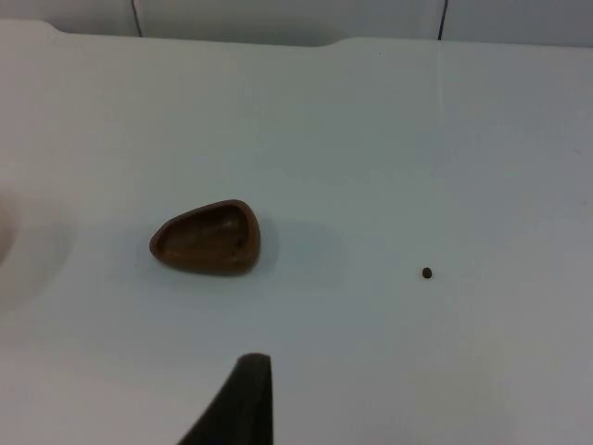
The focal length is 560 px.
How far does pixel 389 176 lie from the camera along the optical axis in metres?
0.560

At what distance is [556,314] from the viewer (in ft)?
1.480

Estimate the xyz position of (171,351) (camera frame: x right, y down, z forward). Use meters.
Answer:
(-0.095, 0.087, 0.435)

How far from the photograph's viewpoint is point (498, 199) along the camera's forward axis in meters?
0.535

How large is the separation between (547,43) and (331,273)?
0.454 meters

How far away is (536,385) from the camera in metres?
0.412

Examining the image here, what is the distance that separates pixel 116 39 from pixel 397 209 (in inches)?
17.70

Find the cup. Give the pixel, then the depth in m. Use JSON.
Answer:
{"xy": [208, 236], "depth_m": 0.504}

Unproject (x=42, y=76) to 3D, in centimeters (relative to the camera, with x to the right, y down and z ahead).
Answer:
(-30.3, -19.5, 68.3)

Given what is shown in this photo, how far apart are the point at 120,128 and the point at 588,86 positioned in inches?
20.81

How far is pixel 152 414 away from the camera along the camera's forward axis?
1.321ft

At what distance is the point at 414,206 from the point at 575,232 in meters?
0.142

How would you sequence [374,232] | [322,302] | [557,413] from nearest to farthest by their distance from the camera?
[557,413], [322,302], [374,232]

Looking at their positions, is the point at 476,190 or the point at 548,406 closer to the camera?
the point at 548,406

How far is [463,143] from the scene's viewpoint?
1.937 feet

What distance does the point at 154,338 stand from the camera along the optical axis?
0.443 metres

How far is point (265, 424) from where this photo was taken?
3.97 inches

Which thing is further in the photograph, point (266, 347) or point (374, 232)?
point (374, 232)
